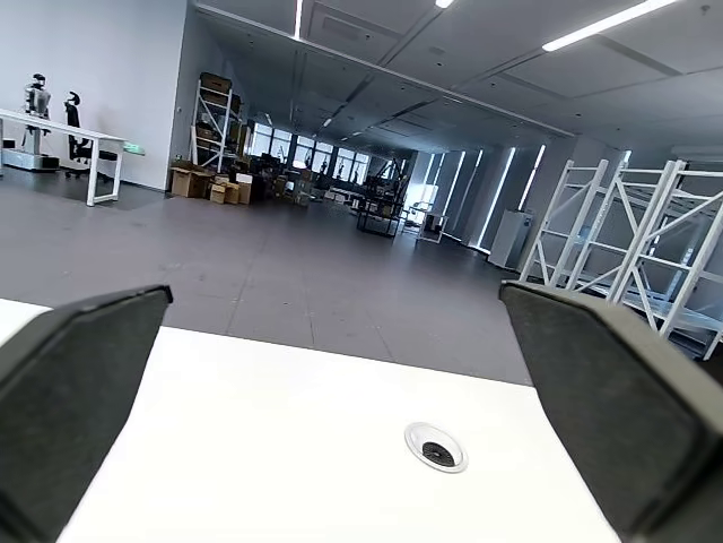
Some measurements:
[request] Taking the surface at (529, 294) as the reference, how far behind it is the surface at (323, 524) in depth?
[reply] Approx. 0.138 meters
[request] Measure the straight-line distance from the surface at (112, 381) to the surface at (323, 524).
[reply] Approx. 0.202 meters
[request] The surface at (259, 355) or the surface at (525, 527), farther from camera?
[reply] The surface at (259, 355)
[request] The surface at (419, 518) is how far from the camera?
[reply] Approx. 0.247 meters
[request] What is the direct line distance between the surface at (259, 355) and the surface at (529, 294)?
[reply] Approx. 0.335 meters
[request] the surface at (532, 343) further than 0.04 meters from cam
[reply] Yes
